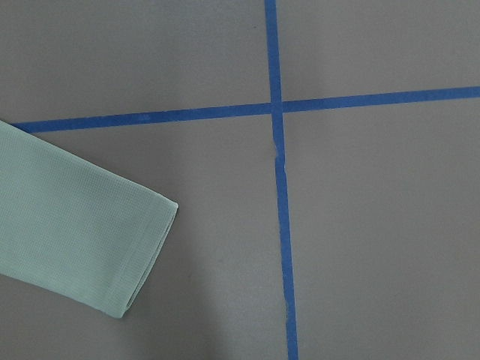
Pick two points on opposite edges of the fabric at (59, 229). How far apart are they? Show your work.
Physical size: about 12.7 cm
Edge pixels: (34, 284), (90, 163)
Size in pixels = sqrt((90 - 34)^2 + (284 - 163)^2) = 133 px
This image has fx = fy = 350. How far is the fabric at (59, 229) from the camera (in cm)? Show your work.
Depth = focal length * physical size / size in pixels = 350 * 12.7 / 133 = 33.4 cm
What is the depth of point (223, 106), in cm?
31.6
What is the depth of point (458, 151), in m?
0.324
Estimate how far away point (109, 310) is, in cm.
33.1
